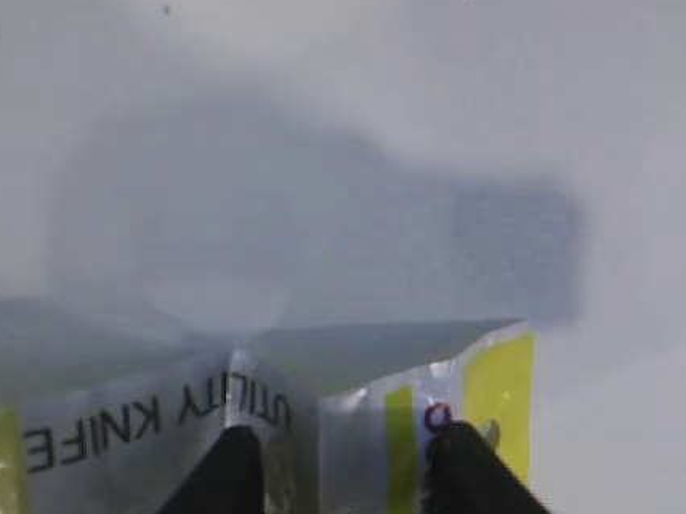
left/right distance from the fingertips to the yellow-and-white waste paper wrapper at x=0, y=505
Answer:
4.5 centimeters to the left
